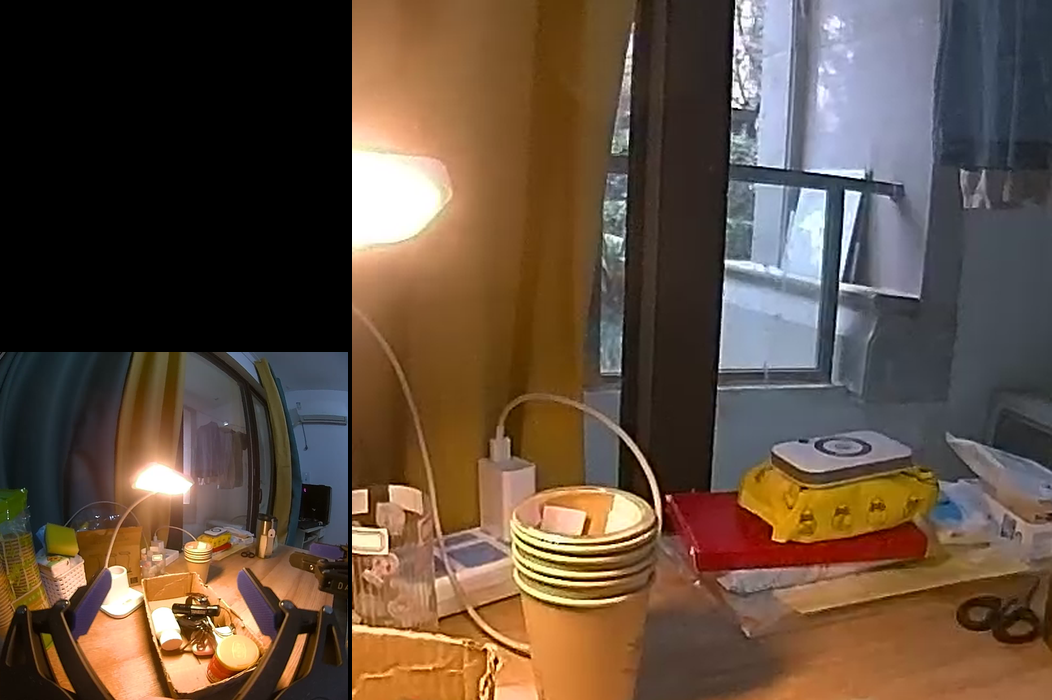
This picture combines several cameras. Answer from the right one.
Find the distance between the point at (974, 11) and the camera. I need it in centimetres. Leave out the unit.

165.4

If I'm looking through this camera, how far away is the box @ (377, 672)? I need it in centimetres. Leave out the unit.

33.1

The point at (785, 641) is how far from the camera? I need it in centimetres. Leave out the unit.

47.6

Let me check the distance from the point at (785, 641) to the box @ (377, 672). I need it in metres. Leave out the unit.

0.254

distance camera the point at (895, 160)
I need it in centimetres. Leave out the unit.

238.6

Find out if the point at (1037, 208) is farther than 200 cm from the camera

No

